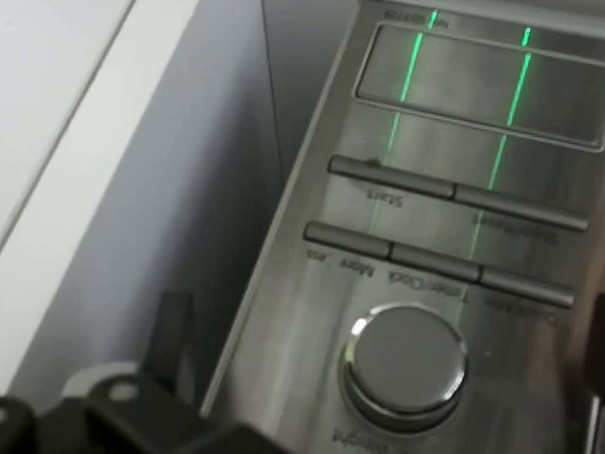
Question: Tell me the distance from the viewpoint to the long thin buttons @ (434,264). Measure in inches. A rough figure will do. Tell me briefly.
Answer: Looks like 8 inches.

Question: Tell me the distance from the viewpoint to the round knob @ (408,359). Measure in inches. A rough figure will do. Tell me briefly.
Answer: Looks like 7 inches.

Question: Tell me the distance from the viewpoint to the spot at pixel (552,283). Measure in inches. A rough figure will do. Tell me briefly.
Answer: Looks like 8 inches.

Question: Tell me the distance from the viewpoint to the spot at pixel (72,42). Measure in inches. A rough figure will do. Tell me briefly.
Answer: Looks like 9 inches.

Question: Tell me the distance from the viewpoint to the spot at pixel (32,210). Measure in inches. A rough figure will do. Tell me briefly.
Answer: Looks like 8 inches.

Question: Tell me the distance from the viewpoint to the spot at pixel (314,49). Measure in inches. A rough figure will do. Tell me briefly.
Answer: Looks like 12 inches.

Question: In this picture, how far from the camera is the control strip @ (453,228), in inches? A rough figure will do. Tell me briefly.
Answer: Maybe 8 inches.

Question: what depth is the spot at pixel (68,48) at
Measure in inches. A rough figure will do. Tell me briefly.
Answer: 9 inches, roughly.

